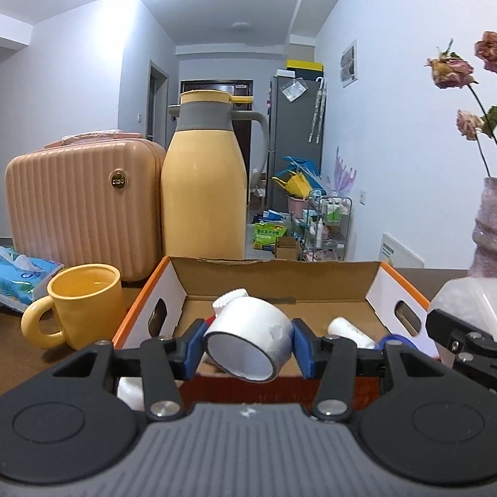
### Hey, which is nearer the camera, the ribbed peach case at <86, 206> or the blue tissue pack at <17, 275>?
blue tissue pack

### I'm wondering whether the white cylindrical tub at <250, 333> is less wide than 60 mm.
yes

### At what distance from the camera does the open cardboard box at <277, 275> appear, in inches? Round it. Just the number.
16

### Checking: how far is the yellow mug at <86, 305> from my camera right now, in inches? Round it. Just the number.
11

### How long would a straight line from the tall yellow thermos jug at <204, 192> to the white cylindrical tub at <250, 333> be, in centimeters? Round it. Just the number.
31

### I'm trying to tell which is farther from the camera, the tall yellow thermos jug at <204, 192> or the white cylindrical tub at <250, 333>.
tall yellow thermos jug

